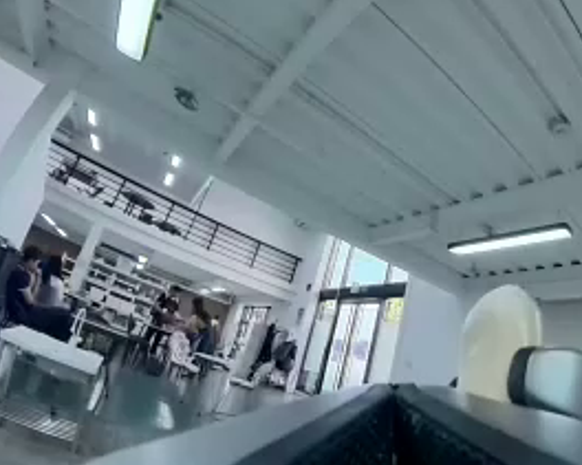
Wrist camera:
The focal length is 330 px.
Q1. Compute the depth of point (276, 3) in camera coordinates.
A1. Roughly 1.574 m from the viewpoint.

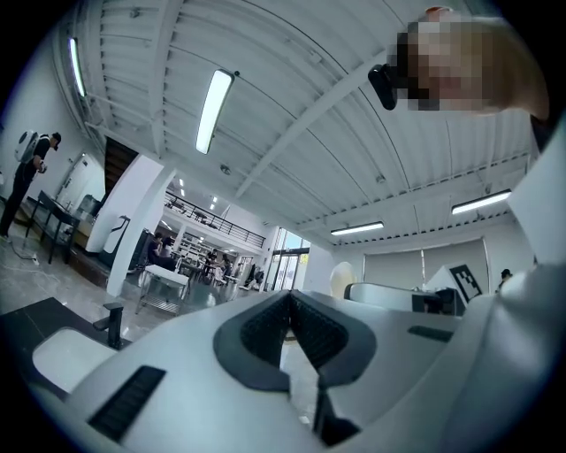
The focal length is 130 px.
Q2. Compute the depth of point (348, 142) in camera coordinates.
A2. Roughly 1.352 m from the viewpoint.

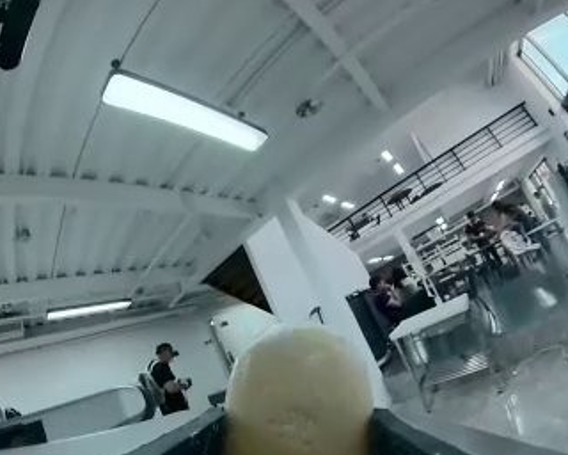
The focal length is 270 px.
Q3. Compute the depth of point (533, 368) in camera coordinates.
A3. Roughly 1.425 m from the viewpoint.

